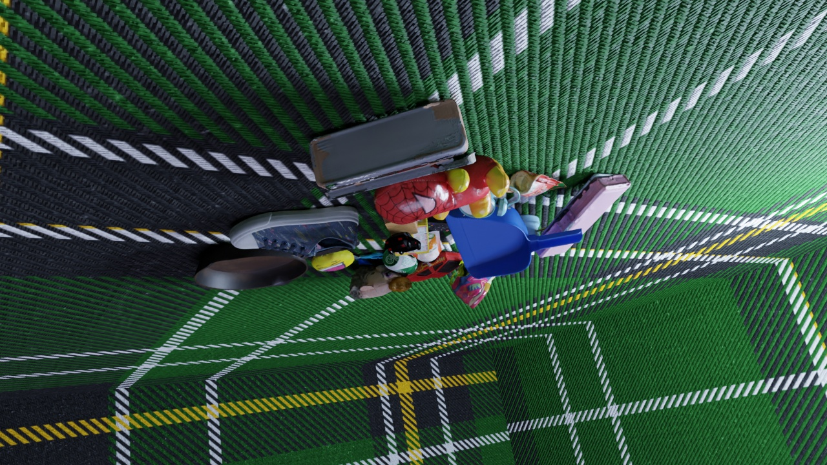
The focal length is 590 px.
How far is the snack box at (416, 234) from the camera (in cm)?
122.2
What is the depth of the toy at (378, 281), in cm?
142.2
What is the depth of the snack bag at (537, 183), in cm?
112.0
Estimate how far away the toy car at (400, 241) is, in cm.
107.8
